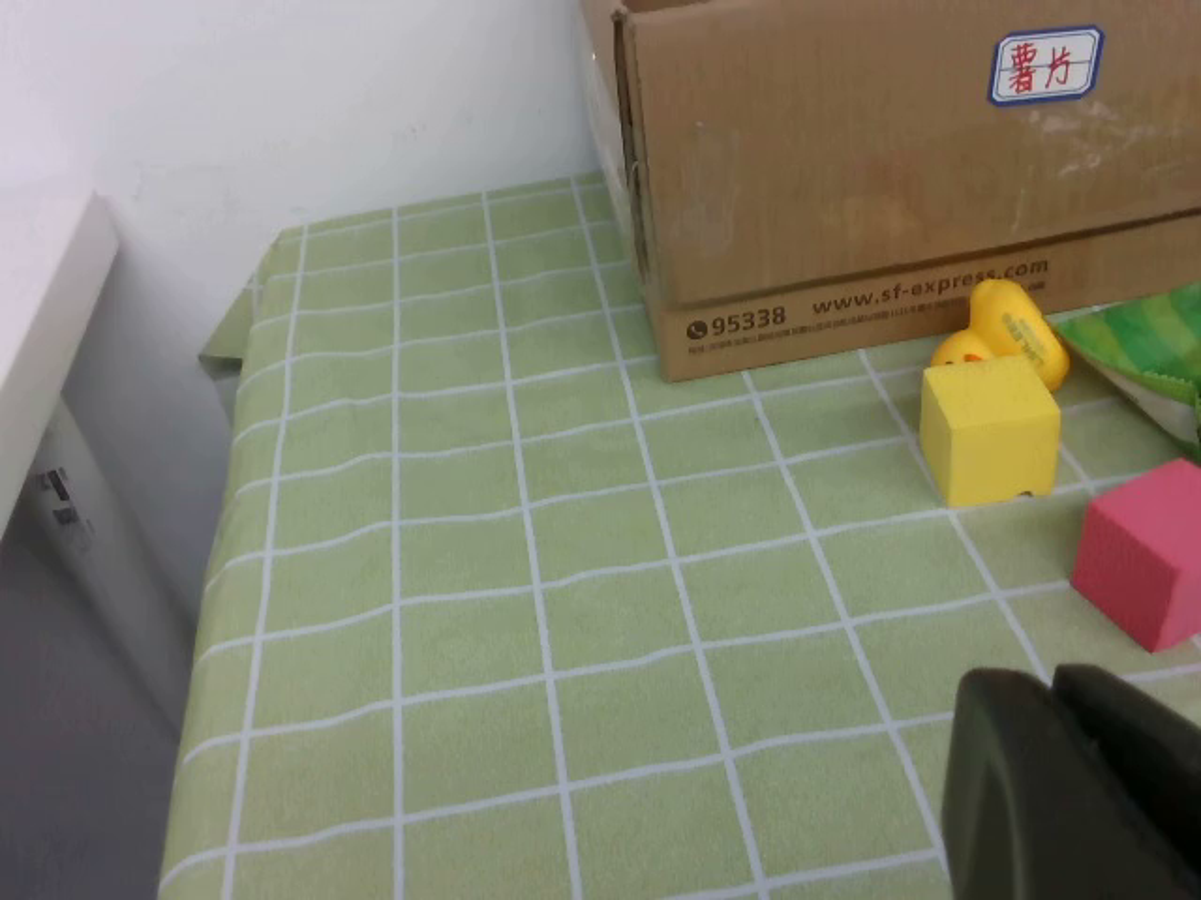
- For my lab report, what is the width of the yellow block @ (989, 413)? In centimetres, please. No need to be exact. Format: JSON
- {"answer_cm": 5}
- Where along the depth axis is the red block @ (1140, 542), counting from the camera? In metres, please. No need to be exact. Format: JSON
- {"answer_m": 0.34}
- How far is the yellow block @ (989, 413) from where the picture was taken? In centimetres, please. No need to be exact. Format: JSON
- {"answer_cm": 39}
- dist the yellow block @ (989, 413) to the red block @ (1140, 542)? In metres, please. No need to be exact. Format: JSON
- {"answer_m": 0.07}
